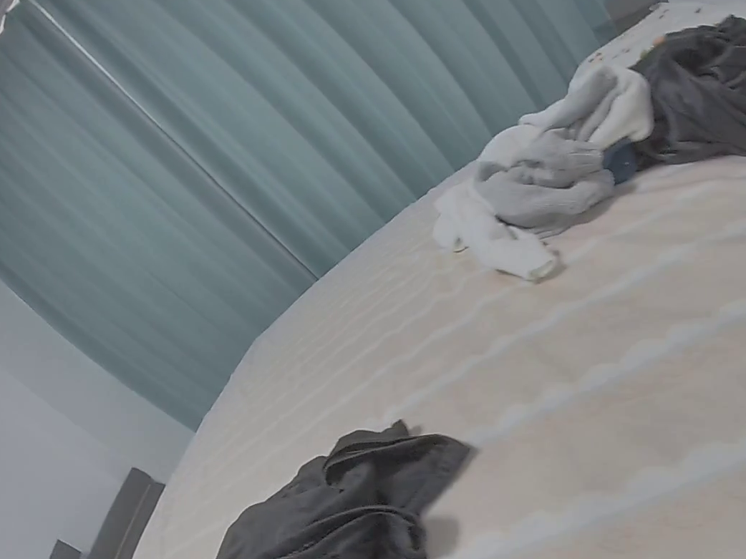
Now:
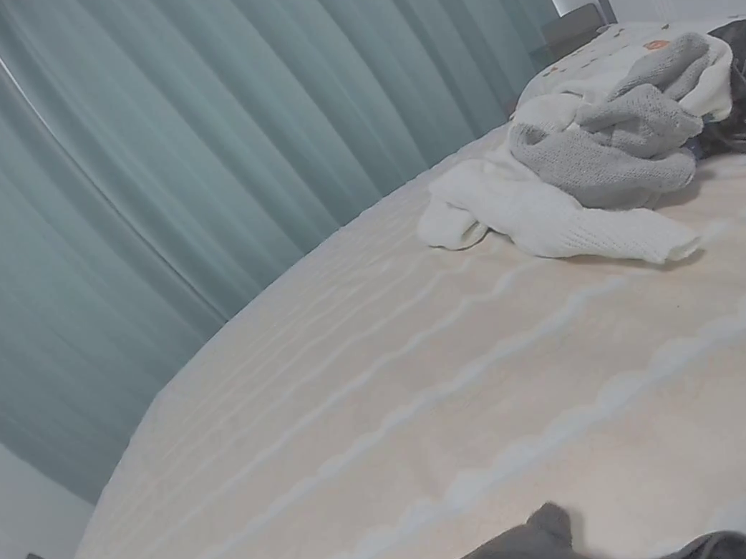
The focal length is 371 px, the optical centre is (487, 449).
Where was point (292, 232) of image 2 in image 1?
[373, 201]
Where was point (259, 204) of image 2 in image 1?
[343, 177]
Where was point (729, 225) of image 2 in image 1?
[599, 242]
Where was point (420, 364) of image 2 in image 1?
[399, 341]
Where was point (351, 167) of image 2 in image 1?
[425, 143]
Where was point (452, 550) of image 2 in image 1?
hidden
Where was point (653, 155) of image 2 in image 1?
[567, 184]
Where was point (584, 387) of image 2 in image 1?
[452, 363]
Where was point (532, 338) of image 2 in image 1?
[449, 330]
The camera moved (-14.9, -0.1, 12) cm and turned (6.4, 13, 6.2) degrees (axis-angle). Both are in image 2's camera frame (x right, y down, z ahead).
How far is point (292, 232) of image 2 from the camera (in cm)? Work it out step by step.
Match in image 1: (373, 201)
Lens distortion: too large to triangulate
Estimated depth ~ 116.0 cm
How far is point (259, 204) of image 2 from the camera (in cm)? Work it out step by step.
Match in image 1: (343, 177)
Lens distortion: too large to triangulate
Estimated depth ~ 105.2 cm
